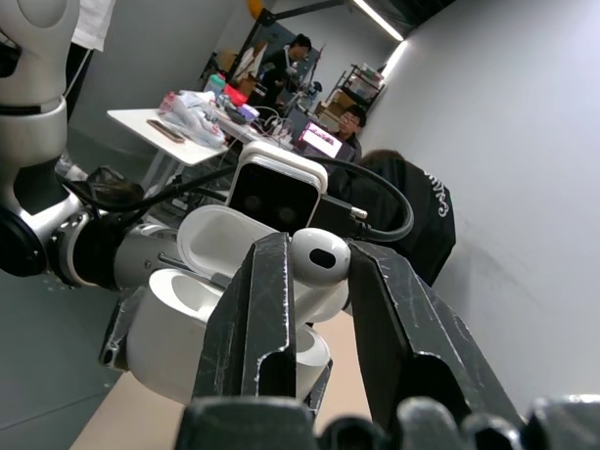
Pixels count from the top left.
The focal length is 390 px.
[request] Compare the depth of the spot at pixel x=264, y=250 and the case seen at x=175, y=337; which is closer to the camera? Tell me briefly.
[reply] That would be the spot at pixel x=264, y=250.
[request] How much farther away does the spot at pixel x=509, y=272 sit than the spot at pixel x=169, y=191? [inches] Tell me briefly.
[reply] 34.0 in more distance.
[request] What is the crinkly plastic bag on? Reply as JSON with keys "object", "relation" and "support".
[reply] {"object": "plastic bag", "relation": "on", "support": "white table"}
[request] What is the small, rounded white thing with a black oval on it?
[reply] A white earbud
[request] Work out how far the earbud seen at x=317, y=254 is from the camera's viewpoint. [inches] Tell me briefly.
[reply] Looks like 3.9 in.
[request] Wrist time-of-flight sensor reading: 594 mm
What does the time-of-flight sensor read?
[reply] 594 mm
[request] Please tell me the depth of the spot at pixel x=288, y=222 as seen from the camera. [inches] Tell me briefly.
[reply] Its depth is about 7.7 in.
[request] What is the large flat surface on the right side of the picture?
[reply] It is a plain, light grey-white wall.
